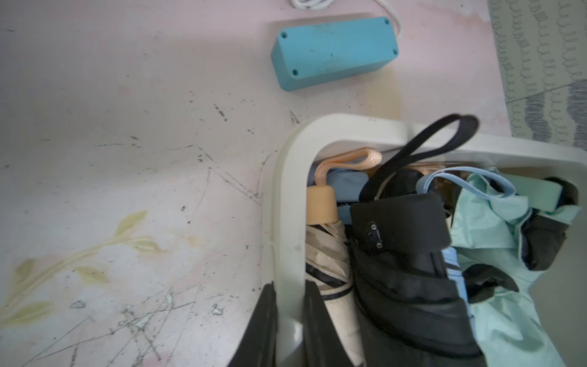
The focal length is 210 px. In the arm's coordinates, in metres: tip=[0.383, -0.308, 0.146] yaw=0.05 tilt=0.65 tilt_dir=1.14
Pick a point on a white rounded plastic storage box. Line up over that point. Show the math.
White rounded plastic storage box: pixel (329, 135)
Spot straight below the gripper: (289, 295)
Error right in the image ~ 0.020 m
Error up in the image ~ 0.071 m
Image right, in the arm's axes = (cos(yaw), sin(yaw)) = (cos(0.05), sin(0.05)) = (0.999, 0.050)
Image up, in the arm's axes = (-sin(yaw), cos(yaw)) = (-0.050, 0.999)
Move = error right * image right + error up * image up = 0.020 * (0.999, 0.050) + 0.071 * (-0.050, 0.999) = (0.016, 0.072) m
Goal = tip + move = (0.383, -0.308) + (0.016, 0.072) = (0.399, -0.236) m
Length of the move = sqrt(0.016**2 + 0.072**2) = 0.074 m
Already lined up (within 0.02 m)? 0.074 >= 0.02, so no
